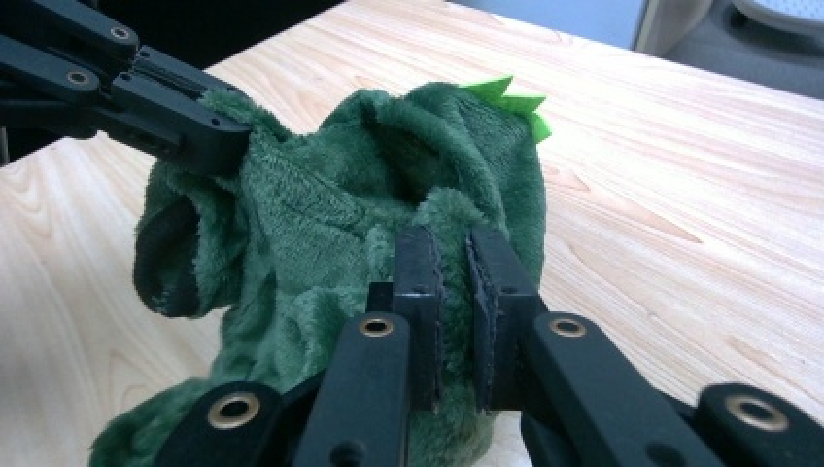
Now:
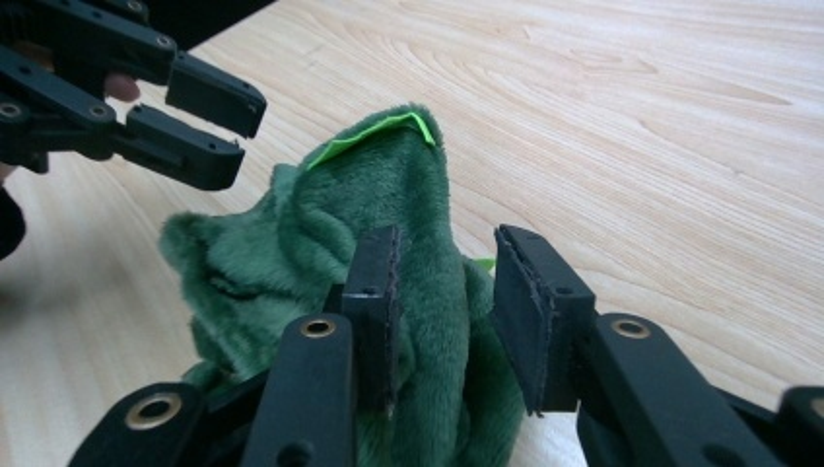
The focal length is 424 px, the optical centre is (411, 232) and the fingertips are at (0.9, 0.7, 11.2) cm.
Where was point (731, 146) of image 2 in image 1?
[647, 284]
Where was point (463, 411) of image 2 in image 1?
out of view
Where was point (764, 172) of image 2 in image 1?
[674, 316]
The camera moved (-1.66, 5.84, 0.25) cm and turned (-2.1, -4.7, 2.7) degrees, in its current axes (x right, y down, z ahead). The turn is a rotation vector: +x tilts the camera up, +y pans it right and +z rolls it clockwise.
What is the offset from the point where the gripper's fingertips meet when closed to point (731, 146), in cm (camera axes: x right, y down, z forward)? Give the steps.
Same point in image 1: (647, 284)
Lens distortion: small
Corrected for the turn = (647, 284) rotated by (2.1, 4.7, -2.7) degrees = (696, 258)
Parallax in y = 258 - 146 = 112 px
Pixels from centre = 258 - 232 = 26 px
Depth = (focal length × move down - pixels from centre × move ahead) / parallax = (424 × 5.84 - 26 × 0.25) / 112 = (2476.16 - 6.5) / 112 = 2469.66 / 112 = 22.1 cm
Right of the camera ≈ 16.9 cm
Down from the camera ≈ -4.5 cm
Offset = (right, down, depth) - fingertips = (16.9, -4.5, 22.1) - (0.9, 0.7, 11.2) = (16.0, -5.2, 10.9) cm
If I closed now, would that point be between the fingertips? no
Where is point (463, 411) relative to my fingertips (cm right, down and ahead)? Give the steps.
Same point in image 1: out of view, so can't triangulate
Depth by eye ≈ 13.4 cm
Right of the camera = (x - centre x) × depth / focal length = (463 - 411) × 13.4 / 424 = 1.6 cm
Down from the camera = (y - centre y) × depth / focal length = (411 - 232) × 13.4 / 424 = 5.7 cm
Offset = (right, down, depth) - fingertips = (1.6, 5.7, 13.4) - (0.9, 0.7, 11.2) = (0.7, 5.0, 2.2) cm
If I closed now, would that point be between the fingertips? no
